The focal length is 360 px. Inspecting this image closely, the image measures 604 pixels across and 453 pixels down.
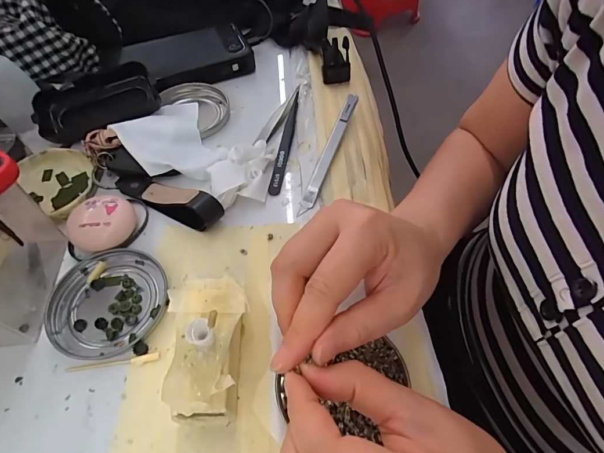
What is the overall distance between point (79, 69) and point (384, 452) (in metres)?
0.439

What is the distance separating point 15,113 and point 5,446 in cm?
29.1

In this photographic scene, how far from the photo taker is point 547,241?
217 mm

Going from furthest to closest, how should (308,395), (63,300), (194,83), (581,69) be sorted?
1. (194,83)
2. (63,300)
3. (581,69)
4. (308,395)

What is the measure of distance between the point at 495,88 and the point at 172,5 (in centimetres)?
38.5

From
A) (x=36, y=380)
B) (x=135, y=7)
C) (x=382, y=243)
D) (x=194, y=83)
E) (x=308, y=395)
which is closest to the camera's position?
(x=308, y=395)

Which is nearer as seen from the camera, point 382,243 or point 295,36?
point 382,243

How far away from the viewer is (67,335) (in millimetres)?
248

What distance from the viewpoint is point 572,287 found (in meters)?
0.202

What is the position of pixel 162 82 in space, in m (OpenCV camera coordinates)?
(-0.144, -0.148, 0.376)

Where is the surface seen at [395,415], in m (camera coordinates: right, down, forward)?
(0.042, 0.085, 0.163)

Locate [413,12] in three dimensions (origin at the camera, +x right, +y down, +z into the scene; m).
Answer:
(0.621, -1.190, 2.029)

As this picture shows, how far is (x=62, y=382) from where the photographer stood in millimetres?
231

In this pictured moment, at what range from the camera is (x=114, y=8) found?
1.383 feet

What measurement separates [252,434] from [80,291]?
0.160m

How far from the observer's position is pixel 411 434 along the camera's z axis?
0.511ft

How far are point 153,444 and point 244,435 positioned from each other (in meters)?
0.053

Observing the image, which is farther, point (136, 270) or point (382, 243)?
point (136, 270)

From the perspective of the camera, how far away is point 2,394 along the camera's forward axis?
0.228m

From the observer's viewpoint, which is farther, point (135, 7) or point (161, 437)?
point (135, 7)

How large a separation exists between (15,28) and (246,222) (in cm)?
27.5

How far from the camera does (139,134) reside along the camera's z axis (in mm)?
329

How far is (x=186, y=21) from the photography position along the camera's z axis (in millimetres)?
469
